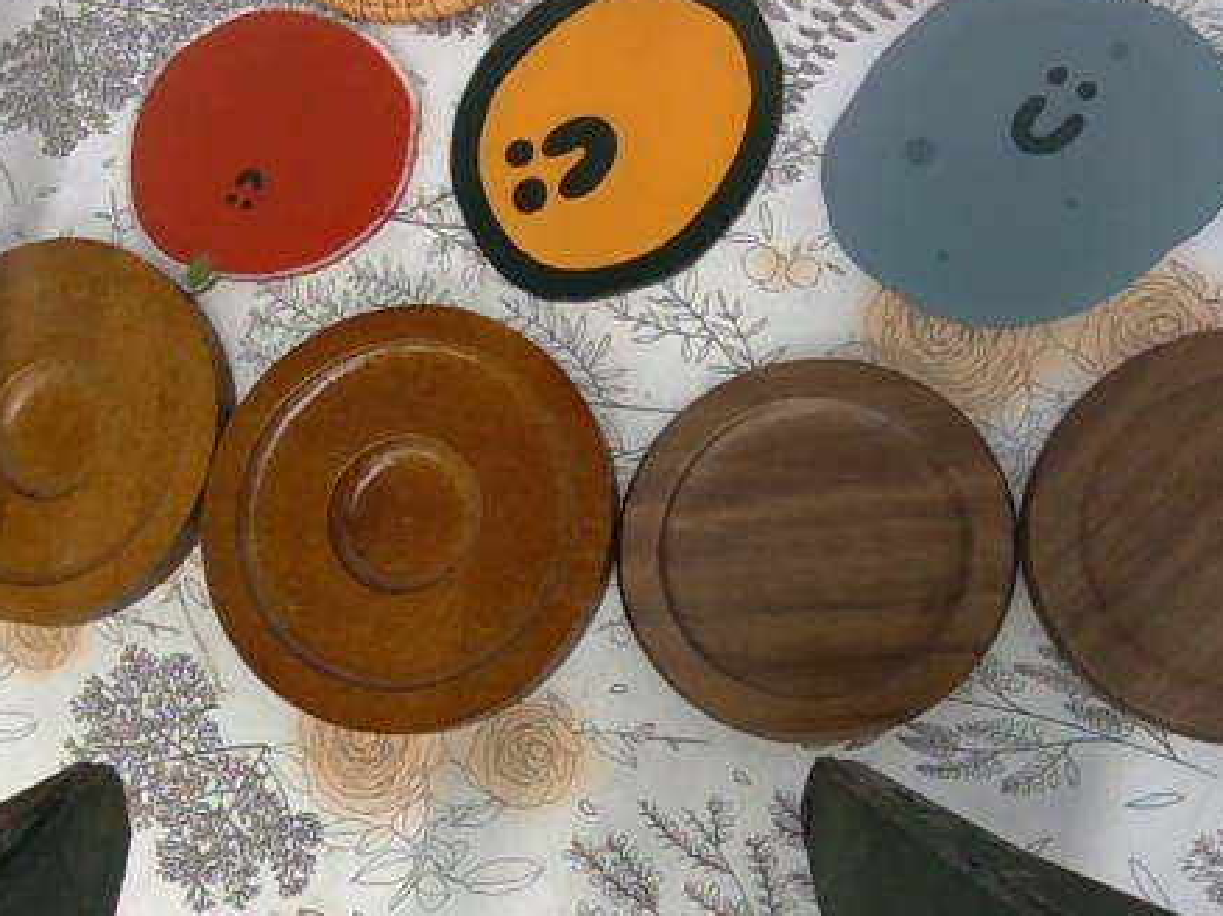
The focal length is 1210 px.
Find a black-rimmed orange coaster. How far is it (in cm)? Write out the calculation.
Location: (618, 104)
Opposite edges: (467, 225), (772, 38)
Size in the image = √((772 - 467)² + (225 - 38)²) = 358 px
Actual size ≈ 8.8 cm
Depth = focal length × actual size / size in the image = 1210 × 8.8 / 358 = 29.7 cm
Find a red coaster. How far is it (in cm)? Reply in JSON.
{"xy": [272, 146], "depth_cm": 33.4}
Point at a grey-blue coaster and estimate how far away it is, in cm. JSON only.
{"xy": [1037, 141], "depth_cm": 27.9}
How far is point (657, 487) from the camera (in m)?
0.293
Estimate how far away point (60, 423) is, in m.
0.343
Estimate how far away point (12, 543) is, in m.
0.342
